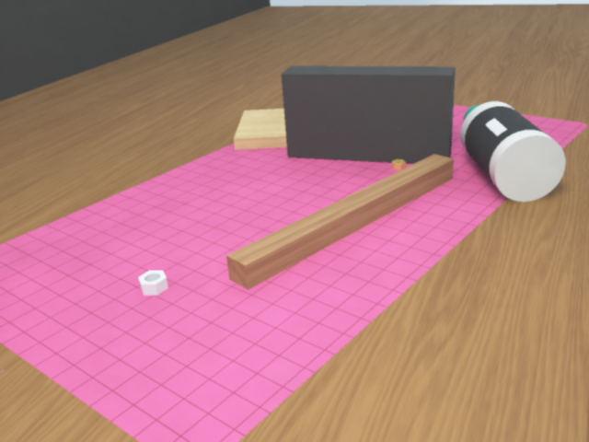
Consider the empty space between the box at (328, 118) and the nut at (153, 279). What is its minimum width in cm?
27.6
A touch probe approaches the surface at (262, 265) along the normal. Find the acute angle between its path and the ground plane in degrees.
0
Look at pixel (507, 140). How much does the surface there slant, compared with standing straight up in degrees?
54
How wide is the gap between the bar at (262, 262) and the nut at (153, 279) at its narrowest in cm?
4.8
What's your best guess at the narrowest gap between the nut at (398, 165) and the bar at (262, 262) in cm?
3.3
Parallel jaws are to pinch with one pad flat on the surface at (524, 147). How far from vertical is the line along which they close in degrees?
90
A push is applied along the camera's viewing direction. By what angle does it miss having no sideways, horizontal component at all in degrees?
63
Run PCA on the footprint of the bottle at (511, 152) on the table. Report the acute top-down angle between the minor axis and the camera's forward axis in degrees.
87
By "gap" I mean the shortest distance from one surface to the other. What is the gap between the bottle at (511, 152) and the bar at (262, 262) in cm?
2.0
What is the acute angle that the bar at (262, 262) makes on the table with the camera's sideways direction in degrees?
43
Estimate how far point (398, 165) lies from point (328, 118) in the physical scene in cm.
9.4
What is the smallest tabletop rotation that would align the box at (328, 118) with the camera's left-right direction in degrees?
18
